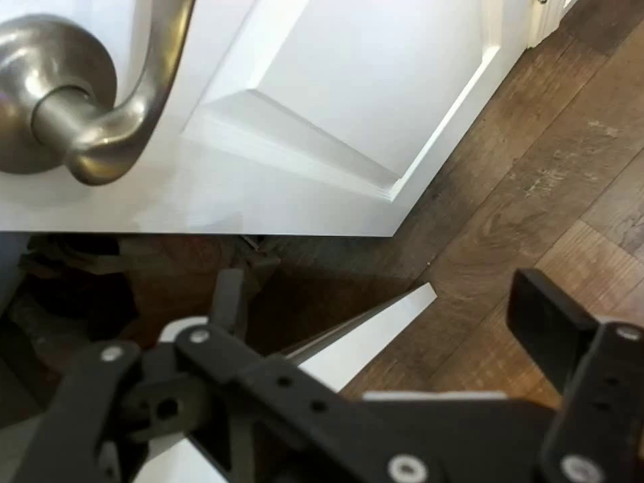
[request] Give the depth of the surface at <52, 359> relative to the camera. Tell me briefly.
[reply] Estimated at 833 millimetres.
[request] Give the depth of the brown wood-plank floor at <581, 175> relative to the camera. Tell me briefly.
[reply] Estimated at 989 millimetres.
[request] Give the depth of the surface at <43, 75> relative to the camera. Tell me briefly.
[reply] Estimated at 177 millimetres.
[request] Give the depth of the surface at <564, 272> relative to the camera. Tell me briefly.
[reply] Estimated at 1001 millimetres.
[request] Give the depth of the surface at <11, 129> relative to the camera. Tell me briefly.
[reply] Estimated at 179 millimetres.
